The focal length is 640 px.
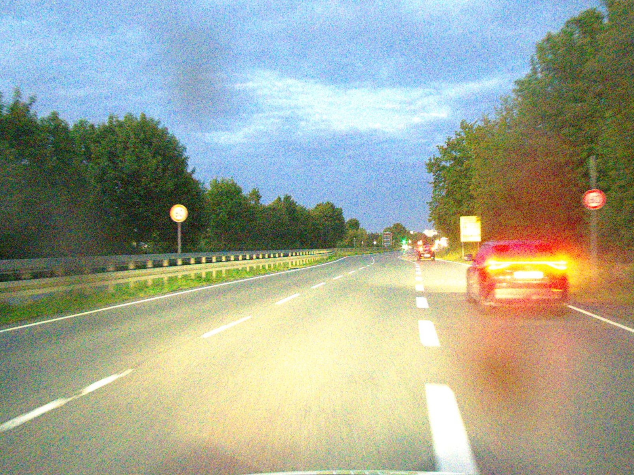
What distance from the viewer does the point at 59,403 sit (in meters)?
6.12

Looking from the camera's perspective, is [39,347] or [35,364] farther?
[39,347]

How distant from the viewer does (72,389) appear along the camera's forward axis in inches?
265

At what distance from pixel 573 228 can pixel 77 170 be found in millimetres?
33887

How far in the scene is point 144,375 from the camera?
7.41 metres

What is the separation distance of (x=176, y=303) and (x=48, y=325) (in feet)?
15.3

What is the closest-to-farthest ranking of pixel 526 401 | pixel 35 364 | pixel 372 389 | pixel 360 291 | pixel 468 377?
pixel 526 401 < pixel 372 389 < pixel 468 377 < pixel 35 364 < pixel 360 291

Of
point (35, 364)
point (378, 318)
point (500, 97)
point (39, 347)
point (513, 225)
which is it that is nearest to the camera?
point (35, 364)

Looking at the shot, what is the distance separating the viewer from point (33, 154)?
135ft

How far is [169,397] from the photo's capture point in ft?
21.3

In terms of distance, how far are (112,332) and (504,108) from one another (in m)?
48.4

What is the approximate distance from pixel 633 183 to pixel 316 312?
53.5 ft

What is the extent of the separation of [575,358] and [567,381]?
1.54m

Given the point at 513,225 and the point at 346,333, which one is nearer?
the point at 346,333

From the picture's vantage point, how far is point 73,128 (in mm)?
56751

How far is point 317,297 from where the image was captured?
1830 cm

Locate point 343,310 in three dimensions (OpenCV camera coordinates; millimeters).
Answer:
(605, 1606, 14652)

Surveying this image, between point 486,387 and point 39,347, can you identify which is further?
point 39,347

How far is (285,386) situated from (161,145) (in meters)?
51.1

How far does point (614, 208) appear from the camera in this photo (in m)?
27.9

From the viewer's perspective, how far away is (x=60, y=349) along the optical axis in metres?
9.33

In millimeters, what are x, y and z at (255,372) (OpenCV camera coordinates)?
(-721, 1512, 7536)

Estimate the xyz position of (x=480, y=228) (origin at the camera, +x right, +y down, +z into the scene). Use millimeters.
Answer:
(19047, -983, 73977)
